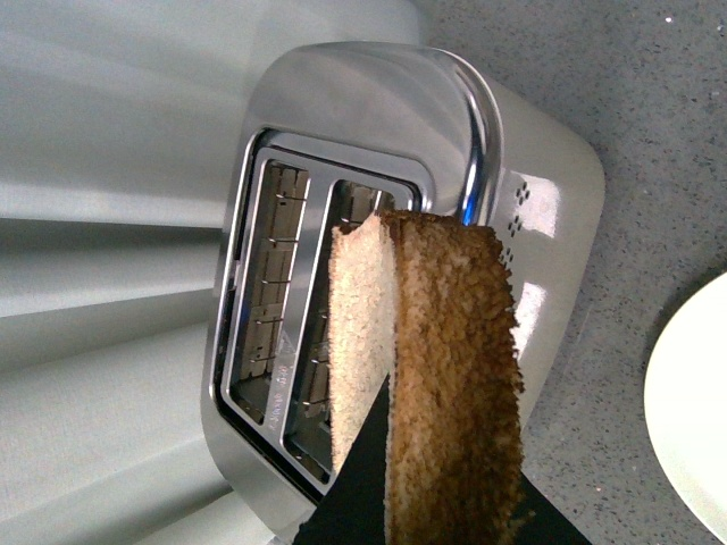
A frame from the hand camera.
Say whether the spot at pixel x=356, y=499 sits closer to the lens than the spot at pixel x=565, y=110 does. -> Yes.
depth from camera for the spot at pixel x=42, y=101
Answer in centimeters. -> 26.0cm.
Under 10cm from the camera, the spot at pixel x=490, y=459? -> Yes.
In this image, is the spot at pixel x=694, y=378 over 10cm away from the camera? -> Yes.
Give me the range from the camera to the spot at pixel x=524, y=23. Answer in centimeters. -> 32.3cm.
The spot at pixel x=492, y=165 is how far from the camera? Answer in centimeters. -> 15.8cm.
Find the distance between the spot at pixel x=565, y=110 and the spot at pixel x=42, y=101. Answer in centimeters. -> 32.8cm.
